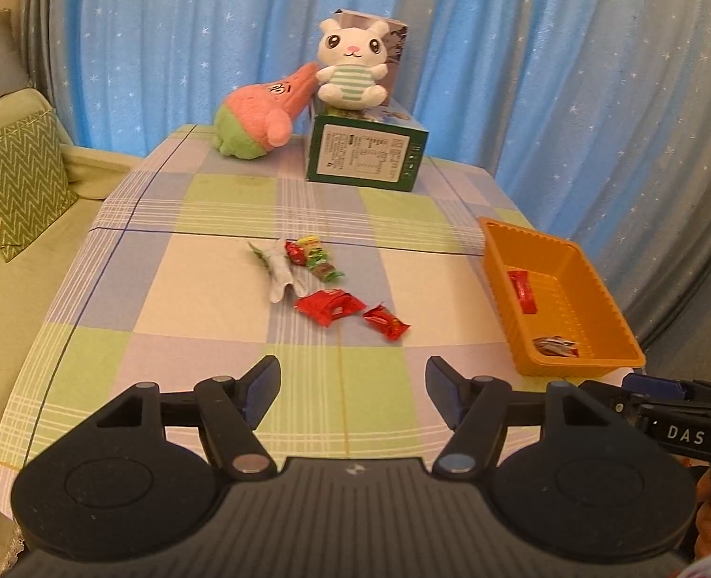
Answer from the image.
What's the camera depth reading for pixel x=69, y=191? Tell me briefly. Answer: I'd say 890 mm.
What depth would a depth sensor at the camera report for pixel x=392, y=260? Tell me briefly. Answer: About 495 mm from the camera.
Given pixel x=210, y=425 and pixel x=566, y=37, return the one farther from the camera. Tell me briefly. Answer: That's pixel x=566, y=37.
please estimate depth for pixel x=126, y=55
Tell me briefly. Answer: It's 784 mm away.
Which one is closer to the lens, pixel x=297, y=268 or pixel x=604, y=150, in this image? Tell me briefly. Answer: The nearer one is pixel x=297, y=268.
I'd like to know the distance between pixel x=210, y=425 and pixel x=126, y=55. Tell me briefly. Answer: Looks like 1288 mm.
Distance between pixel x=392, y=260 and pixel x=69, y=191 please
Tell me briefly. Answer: About 1158 mm.
